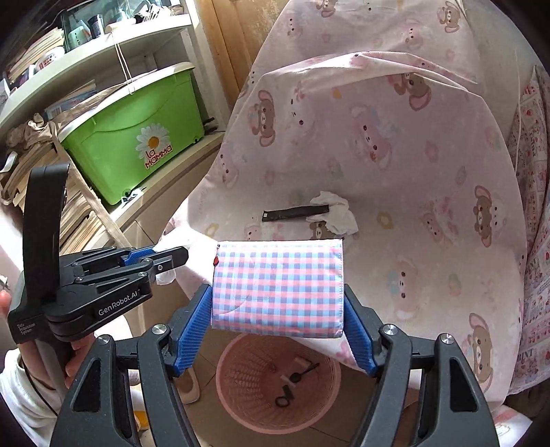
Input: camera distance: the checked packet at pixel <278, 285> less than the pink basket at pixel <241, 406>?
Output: Yes.
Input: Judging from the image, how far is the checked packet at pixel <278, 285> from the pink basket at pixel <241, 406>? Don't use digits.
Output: Forty-one centimetres.
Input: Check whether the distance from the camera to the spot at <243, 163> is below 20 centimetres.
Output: No.
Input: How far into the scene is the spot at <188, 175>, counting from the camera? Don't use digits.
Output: Fifty-seven centimetres.
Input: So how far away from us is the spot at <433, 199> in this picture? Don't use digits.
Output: Twenty-three centimetres.
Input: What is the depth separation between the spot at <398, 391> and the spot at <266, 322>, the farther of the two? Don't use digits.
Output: Six centimetres.
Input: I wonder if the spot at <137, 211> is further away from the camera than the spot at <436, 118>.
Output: Yes.
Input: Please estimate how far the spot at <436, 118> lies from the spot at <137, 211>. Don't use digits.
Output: Sixty-three centimetres.
